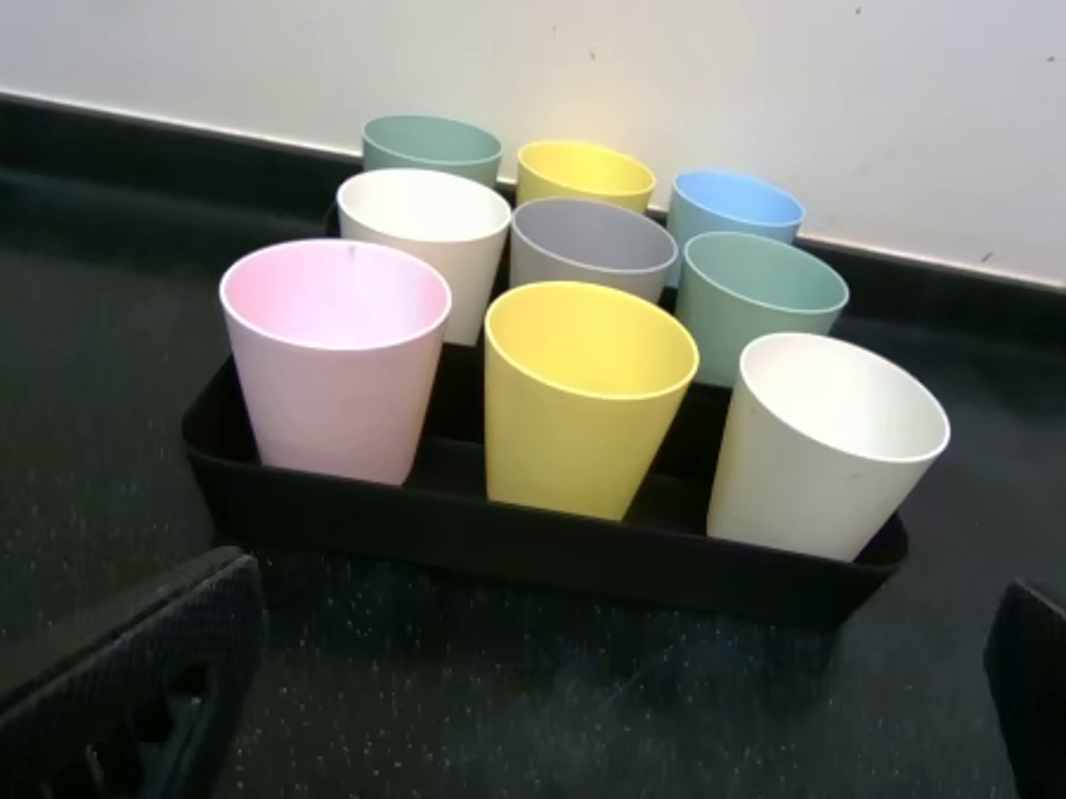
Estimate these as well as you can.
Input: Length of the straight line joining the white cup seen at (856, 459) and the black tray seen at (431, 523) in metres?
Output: 0.144 meters.
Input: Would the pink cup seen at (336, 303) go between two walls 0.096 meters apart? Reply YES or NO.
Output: YES.
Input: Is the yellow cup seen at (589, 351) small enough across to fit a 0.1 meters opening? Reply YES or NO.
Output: YES.
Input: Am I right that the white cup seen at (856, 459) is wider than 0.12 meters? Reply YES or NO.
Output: NO.
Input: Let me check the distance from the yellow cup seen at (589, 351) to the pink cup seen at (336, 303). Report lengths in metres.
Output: 0.101 meters.
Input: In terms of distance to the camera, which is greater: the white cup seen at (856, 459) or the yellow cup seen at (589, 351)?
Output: The yellow cup.
